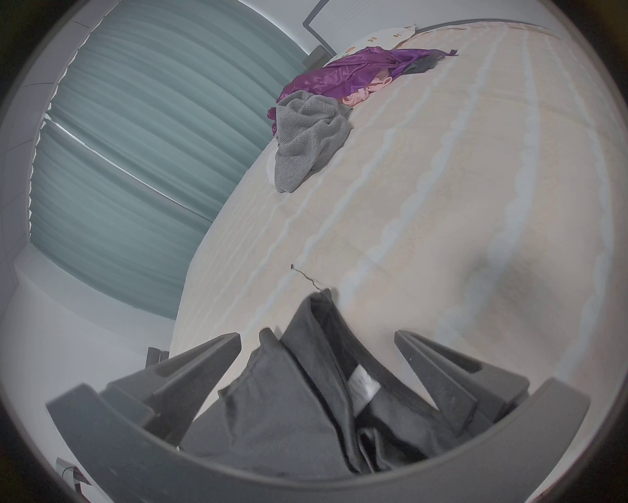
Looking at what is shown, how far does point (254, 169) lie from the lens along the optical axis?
82.4 centimetres

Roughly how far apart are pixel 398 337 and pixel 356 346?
0.113ft

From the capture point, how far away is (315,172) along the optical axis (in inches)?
10.62

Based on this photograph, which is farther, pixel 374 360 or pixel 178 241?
pixel 178 241

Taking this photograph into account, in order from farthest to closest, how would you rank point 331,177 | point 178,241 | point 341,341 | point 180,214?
point 178,241
point 180,214
point 331,177
point 341,341

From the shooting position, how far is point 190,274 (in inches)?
38.23

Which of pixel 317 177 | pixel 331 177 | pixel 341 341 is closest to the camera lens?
pixel 341 341

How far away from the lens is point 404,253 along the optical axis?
117mm

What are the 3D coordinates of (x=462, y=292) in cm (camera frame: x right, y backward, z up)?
(8.9, -7.9, -2.4)

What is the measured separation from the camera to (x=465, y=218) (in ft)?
0.302

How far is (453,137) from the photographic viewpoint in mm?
116

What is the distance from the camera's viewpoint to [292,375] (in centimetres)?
11.9

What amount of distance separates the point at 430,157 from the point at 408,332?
0.503ft

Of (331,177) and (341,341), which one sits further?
(331,177)

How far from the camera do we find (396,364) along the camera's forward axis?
88 mm

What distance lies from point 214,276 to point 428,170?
20.63 inches

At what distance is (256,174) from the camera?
0.681 m

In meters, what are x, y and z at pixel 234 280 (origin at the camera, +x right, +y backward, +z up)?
(-0.159, -0.319, -0.058)

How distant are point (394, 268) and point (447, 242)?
0.042m

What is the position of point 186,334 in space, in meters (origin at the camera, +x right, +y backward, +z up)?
(-0.434, -0.462, -0.281)

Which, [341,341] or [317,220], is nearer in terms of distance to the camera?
[341,341]

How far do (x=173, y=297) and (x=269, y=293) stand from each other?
2.301 metres

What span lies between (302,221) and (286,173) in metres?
0.122
